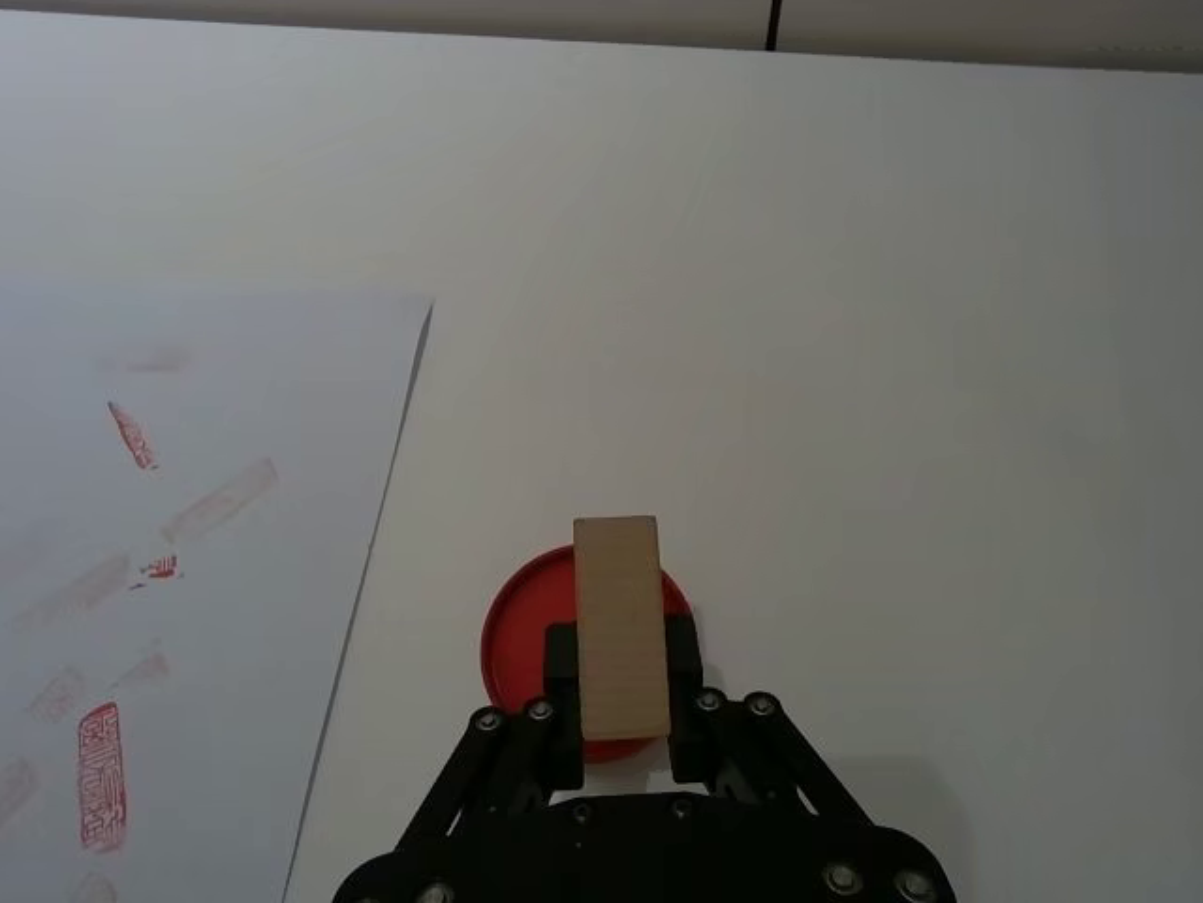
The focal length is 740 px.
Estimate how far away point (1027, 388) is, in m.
0.271
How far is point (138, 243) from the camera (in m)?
0.321
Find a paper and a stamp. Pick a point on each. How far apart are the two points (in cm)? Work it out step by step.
Paper: pixel (198, 446), depth ≈ 27.2 cm
Stamp: pixel (102, 770), depth ≈ 22.2 cm
Gap across the image ≈ 9.9 cm
Depth gap = 27.2 − 22.2 = 5.0 cm
Straight-line distance = √(gap across the image² + depth gap²) = √(9.9² + 5.0²) = 11.1 cm
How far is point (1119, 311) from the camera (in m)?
0.282
